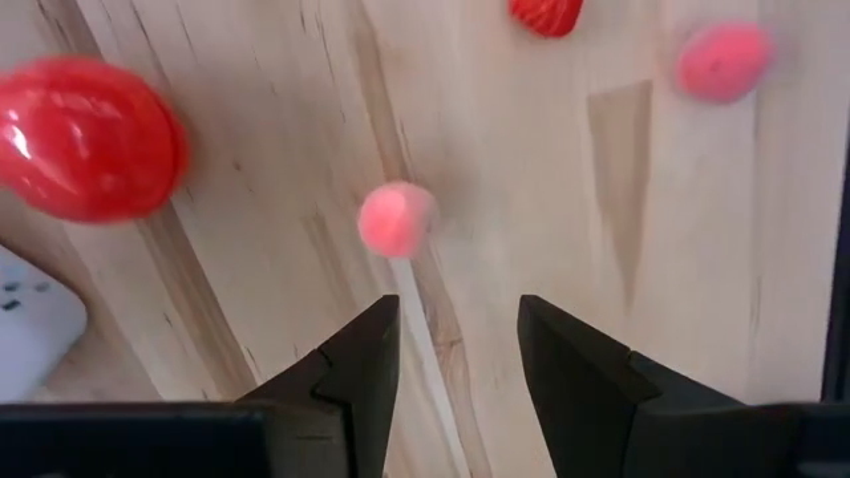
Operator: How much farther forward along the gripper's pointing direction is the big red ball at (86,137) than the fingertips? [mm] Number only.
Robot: 37
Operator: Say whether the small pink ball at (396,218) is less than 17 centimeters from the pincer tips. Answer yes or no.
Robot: Yes.
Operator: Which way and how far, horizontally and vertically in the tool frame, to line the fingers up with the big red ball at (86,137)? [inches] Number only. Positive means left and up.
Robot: (4.5, 1.6)
